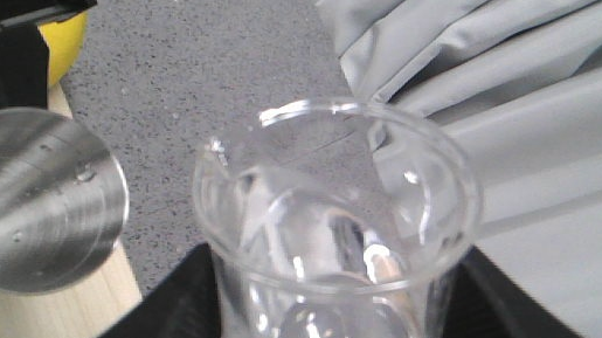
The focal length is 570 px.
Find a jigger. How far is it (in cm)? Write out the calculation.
Pixel: (43, 181)
Edge pixels: (45, 110), (45, 291)
Apparent span = 291 - 110 = 181 px
Real span ≈ 4.3 cm
Distance from the camera = focal length × real span / apparent span = 570 × 4.3 / 181 = 13.5 cm
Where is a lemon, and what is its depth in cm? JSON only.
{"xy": [63, 35], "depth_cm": 27.8}
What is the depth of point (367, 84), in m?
0.607
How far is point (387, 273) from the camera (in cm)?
13.3
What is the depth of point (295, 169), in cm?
12.3
